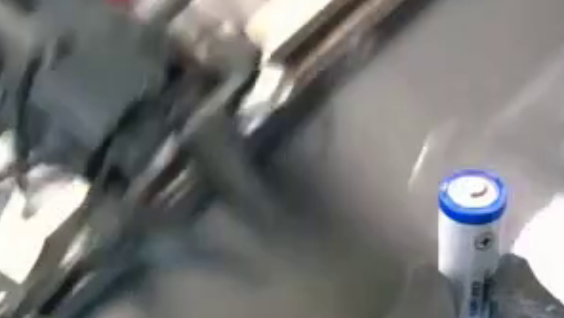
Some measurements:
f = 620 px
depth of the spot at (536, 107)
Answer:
approx. 385 mm
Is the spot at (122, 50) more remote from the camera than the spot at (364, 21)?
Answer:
nope
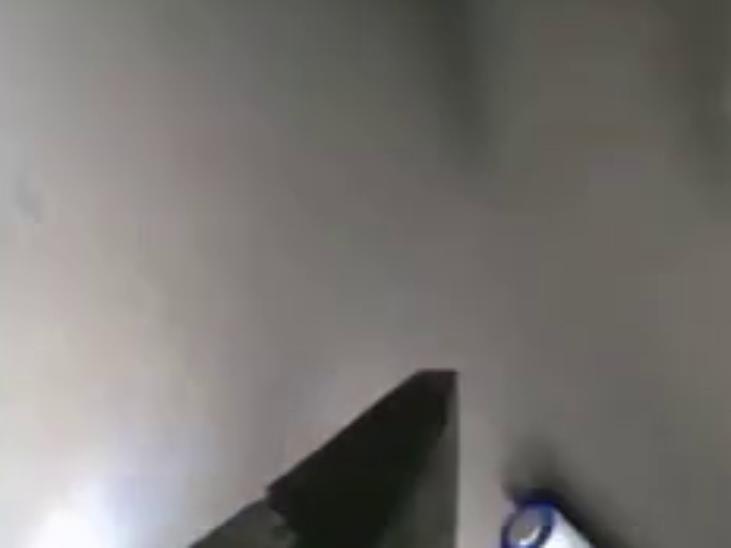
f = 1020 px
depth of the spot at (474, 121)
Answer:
approx. 117 mm
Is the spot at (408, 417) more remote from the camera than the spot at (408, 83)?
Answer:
nope
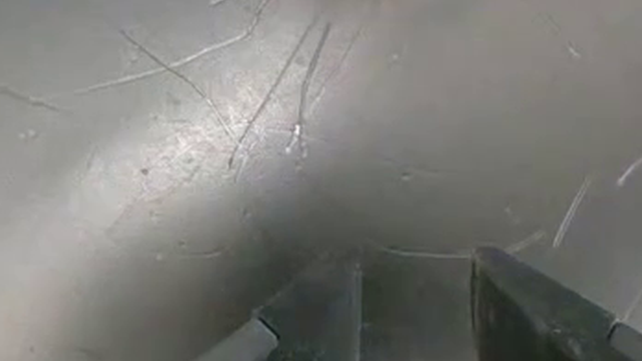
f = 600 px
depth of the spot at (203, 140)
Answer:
approx. 140 mm
